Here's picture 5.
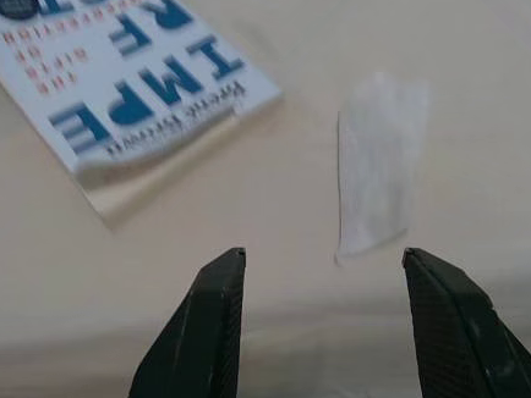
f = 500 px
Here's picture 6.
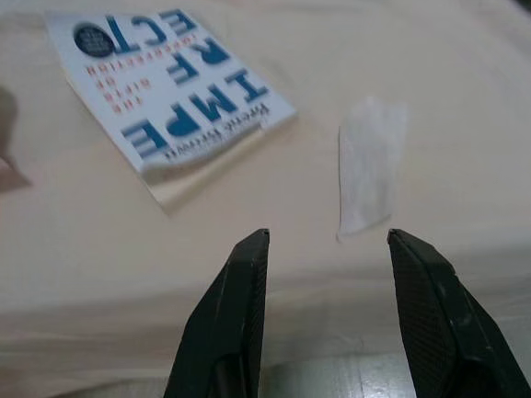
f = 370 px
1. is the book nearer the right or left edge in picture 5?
left
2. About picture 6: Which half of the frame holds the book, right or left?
left
